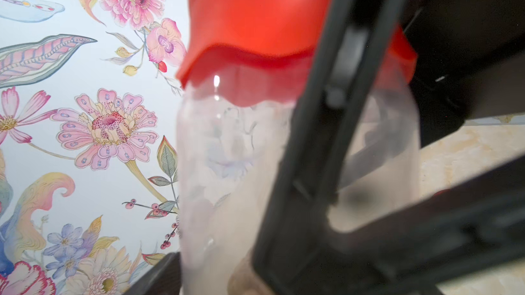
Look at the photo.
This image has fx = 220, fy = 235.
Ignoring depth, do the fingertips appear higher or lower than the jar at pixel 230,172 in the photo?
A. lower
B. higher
A
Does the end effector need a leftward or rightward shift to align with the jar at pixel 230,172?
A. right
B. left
B
